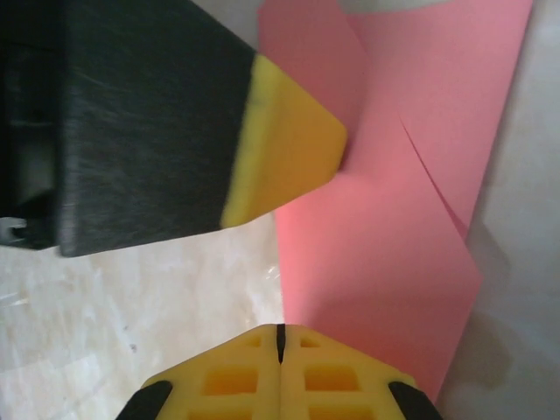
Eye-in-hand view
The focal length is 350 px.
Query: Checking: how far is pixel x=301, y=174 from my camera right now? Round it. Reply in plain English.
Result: In camera coordinates, pixel x=301, y=174 has a depth of 3 in.
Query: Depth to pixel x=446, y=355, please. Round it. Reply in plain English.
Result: From the lens, pixel x=446, y=355 is about 3 in away.
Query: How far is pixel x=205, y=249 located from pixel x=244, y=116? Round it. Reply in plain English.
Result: Measured in 3D, the distance from pixel x=205, y=249 to pixel x=244, y=116 is 3 in.
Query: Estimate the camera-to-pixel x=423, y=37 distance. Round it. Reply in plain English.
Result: Measured from the camera, pixel x=423, y=37 is 3 in away.
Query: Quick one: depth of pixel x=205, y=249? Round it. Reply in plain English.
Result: Relative to the camera, pixel x=205, y=249 sits at a depth of 5 in.
